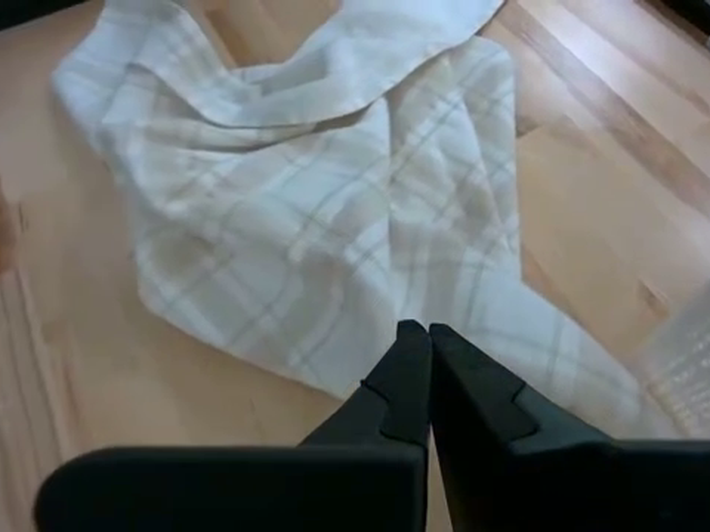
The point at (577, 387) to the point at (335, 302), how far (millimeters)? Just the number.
120

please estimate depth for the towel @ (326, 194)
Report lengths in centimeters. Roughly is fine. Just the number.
26

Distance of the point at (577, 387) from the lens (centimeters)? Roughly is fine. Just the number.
19

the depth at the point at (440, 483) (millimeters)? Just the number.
241

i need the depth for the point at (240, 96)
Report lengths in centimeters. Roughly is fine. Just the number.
34

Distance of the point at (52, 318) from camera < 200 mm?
no

